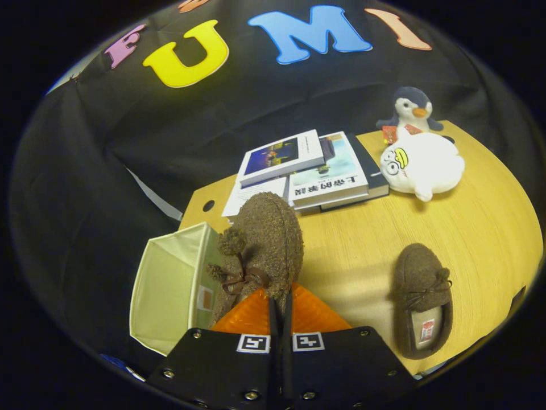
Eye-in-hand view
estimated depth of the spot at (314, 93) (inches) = 21
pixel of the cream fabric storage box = (168, 284)
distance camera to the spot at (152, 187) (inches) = 35
